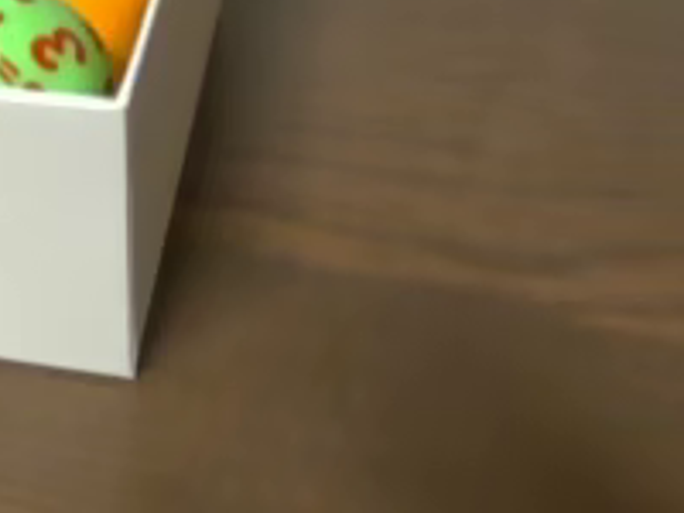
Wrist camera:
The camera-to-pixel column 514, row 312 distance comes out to 13.6 inches.
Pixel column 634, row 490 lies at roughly 12.2 inches from the camera.
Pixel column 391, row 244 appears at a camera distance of 14.1 inches.
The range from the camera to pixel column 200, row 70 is 14.6 inches.
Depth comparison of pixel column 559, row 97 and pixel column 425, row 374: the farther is pixel column 559, row 97.
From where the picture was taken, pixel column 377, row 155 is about 15.2 inches away.
